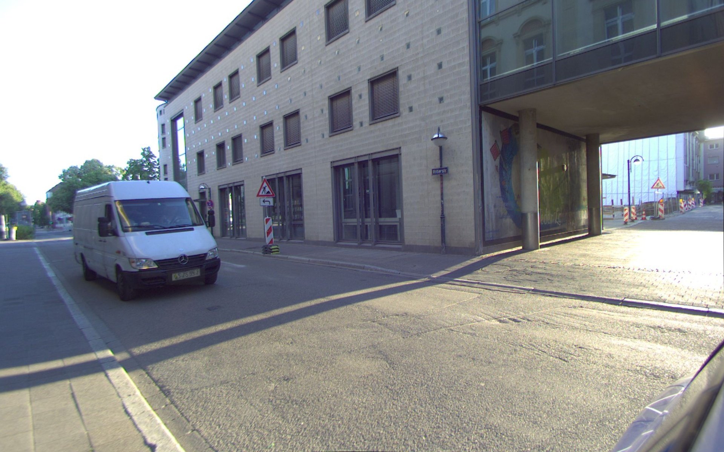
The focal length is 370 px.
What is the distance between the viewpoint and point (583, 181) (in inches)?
654

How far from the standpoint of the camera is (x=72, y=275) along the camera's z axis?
11.9 m

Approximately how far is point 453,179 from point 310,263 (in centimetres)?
518

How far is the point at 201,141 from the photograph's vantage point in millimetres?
26097

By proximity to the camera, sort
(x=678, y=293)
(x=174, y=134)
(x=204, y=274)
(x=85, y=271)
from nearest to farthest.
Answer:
(x=678, y=293), (x=204, y=274), (x=85, y=271), (x=174, y=134)

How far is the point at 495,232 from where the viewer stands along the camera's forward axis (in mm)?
11257

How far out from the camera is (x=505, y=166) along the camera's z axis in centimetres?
1168

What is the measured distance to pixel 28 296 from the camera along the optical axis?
8.12 meters

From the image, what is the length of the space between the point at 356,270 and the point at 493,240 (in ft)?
13.7

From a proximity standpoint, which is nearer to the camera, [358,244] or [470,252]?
[470,252]

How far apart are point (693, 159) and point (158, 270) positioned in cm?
9050

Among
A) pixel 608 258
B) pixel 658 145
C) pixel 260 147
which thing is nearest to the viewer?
pixel 608 258

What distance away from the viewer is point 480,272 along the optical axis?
8.68 metres

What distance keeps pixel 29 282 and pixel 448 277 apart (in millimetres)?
11160

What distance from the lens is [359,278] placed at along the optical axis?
887 cm

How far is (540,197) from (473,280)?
718cm

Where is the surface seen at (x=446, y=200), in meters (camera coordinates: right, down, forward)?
(2.72, -0.61, 11.40)

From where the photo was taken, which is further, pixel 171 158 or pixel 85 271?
pixel 171 158

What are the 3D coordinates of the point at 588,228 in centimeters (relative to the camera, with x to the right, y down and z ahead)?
(1045, 27, 1694)

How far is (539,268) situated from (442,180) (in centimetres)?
402

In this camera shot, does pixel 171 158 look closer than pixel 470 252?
No

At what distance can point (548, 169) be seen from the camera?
13994mm

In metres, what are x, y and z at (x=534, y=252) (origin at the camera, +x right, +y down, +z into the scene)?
(4.98, 0.83, 10.52)
